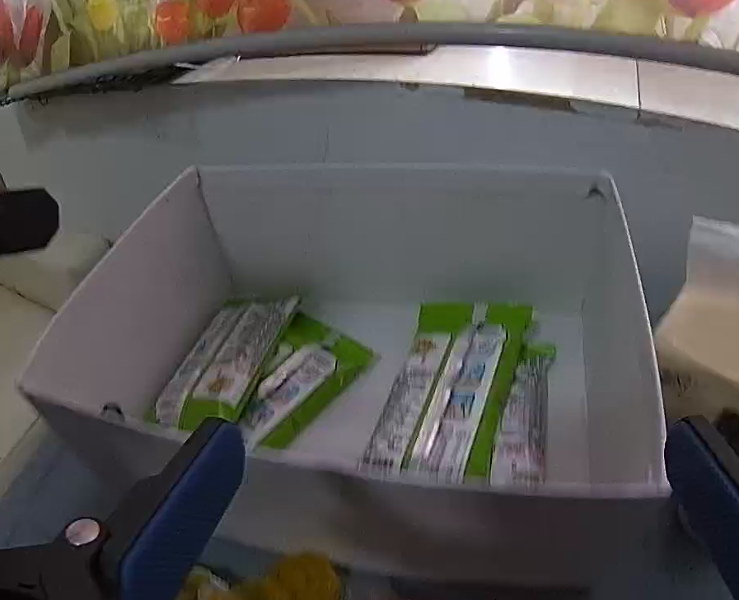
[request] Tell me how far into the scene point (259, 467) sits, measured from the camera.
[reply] 17.1 centimetres
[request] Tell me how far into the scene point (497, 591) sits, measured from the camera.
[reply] 22.2 centimetres
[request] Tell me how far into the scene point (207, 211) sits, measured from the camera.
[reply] 36.9 centimetres
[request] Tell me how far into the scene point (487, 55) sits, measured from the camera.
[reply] 41.9 centimetres
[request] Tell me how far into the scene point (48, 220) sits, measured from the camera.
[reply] 13.2 centimetres
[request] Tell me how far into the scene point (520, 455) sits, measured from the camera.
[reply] 25.8 centimetres
